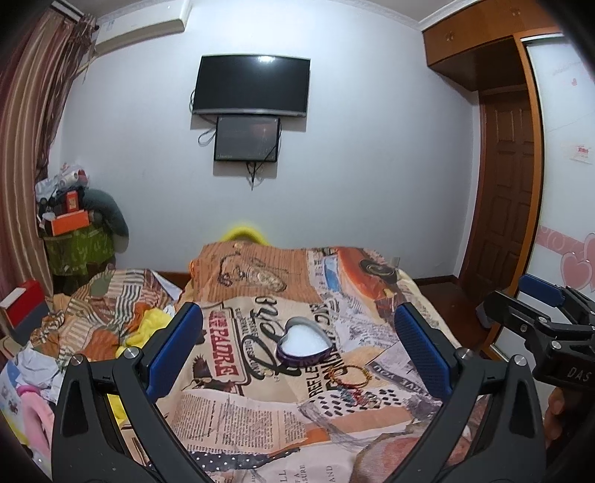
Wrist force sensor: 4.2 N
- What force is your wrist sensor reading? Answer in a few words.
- 4.2 N
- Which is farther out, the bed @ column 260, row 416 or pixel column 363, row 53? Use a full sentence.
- Of the bed @ column 260, row 416 and pixel column 363, row 53, the camera is farther from pixel column 363, row 53.
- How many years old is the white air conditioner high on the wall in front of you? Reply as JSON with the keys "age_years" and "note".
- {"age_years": null, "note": "I can't tell its age from the photo."}
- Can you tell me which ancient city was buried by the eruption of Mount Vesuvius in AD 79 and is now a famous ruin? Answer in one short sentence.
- Pompeii was buried by the eruption of Mount Vesuvius in AD 79.
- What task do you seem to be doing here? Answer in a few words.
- Probably putting a bracelet in a heart-shaped box
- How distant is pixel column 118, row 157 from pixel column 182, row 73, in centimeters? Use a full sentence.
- The 3D distance between pixel column 182, row 73 and pixel column 118, row 157 comes to 75.4 cm.
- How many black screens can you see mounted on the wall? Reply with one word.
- Two
